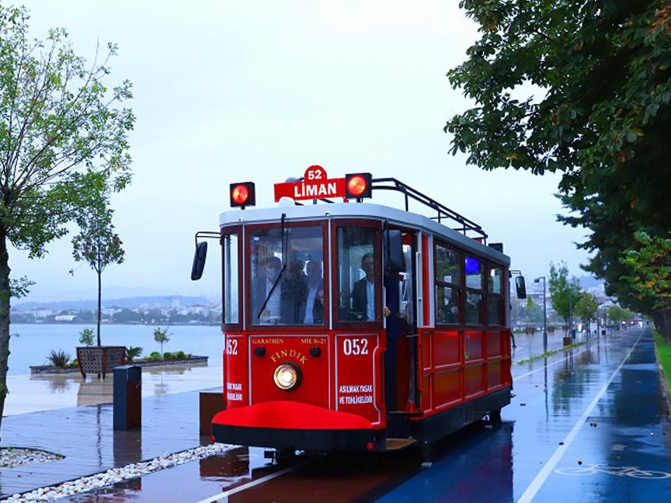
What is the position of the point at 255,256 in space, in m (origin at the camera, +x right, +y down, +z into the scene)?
(-0.96, 0.06, 11.26)

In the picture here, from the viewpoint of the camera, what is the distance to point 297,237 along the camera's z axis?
11.1 metres

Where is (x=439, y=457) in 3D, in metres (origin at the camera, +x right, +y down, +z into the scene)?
(1.43, 2.82, 12.94)

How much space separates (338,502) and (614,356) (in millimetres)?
40264

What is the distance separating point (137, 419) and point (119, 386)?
0.63m

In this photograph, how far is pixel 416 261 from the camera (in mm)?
11952

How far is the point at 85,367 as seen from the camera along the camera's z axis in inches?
1121

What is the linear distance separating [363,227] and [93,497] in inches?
167

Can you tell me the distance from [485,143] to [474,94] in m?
0.84

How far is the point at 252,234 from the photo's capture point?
37.0 ft

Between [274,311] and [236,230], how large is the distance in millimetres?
1128

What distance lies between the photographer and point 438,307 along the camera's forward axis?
40.6ft

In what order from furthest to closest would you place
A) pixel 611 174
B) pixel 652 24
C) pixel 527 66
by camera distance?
pixel 527 66 → pixel 611 174 → pixel 652 24

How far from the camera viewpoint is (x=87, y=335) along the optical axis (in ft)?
123

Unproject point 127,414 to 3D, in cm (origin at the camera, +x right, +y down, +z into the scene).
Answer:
(-332, 260, 1497)

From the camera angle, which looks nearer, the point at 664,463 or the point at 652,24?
the point at 652,24

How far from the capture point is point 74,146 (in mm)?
12947

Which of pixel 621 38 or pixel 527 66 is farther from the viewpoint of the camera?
pixel 527 66

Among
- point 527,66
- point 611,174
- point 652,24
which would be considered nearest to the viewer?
point 652,24

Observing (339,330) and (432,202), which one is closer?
(339,330)

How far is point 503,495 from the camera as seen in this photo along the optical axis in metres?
10.0

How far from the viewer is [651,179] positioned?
11.0 metres

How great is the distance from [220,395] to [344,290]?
4.71 m
